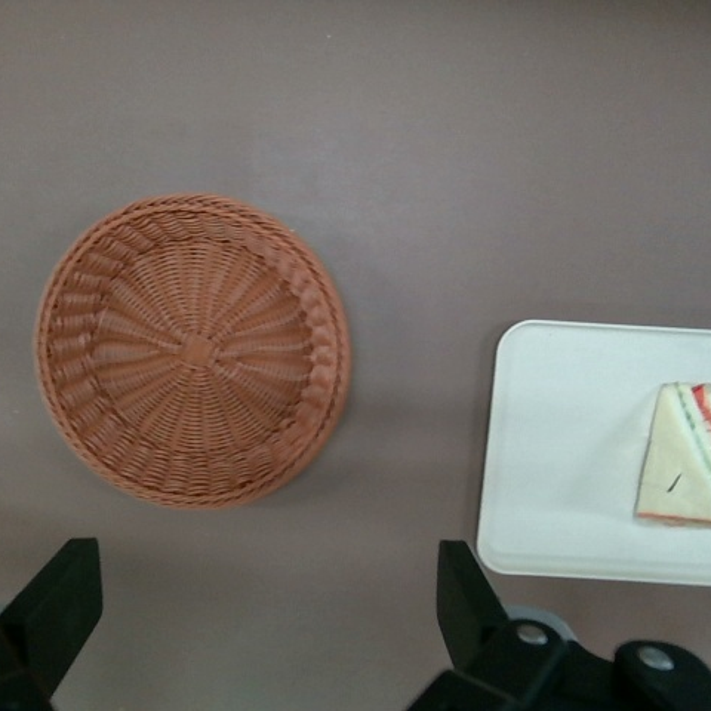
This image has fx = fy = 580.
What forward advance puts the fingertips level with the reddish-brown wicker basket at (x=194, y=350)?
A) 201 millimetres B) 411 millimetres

B)

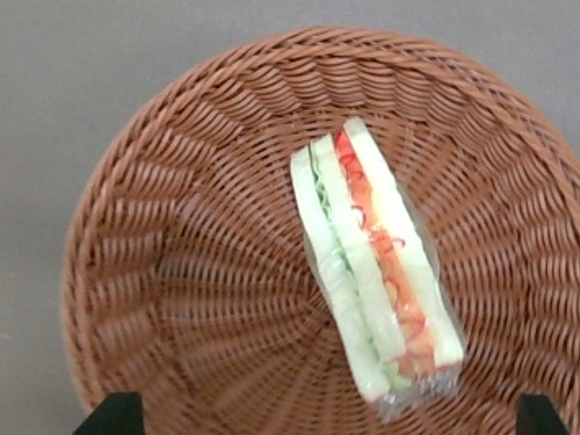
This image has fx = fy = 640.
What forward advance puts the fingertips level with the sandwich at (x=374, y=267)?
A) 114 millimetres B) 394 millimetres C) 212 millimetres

A)

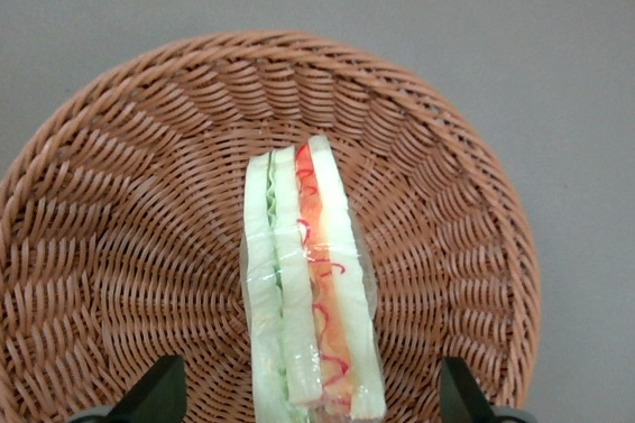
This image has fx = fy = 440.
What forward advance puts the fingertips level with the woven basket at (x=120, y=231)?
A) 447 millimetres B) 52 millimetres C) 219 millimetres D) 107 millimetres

D)

